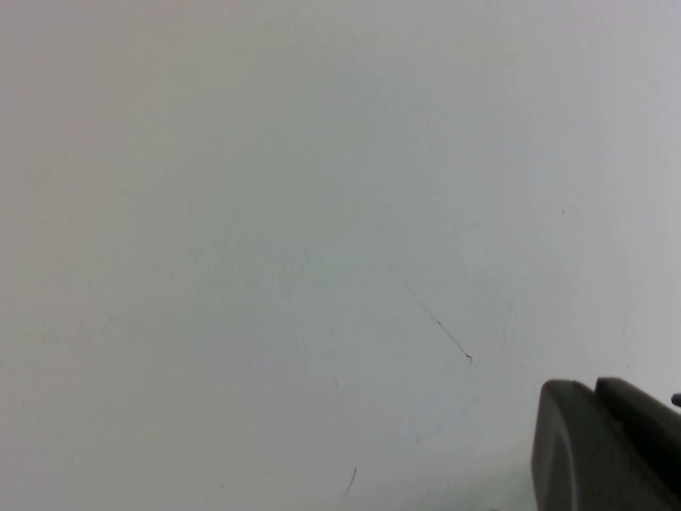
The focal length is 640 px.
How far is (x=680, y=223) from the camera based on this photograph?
249 millimetres

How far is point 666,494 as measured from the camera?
7.5 cm

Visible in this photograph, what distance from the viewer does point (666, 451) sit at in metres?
0.087

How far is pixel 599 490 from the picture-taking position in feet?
0.249

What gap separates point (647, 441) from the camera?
0.090m

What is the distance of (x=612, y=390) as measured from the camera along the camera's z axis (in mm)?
106
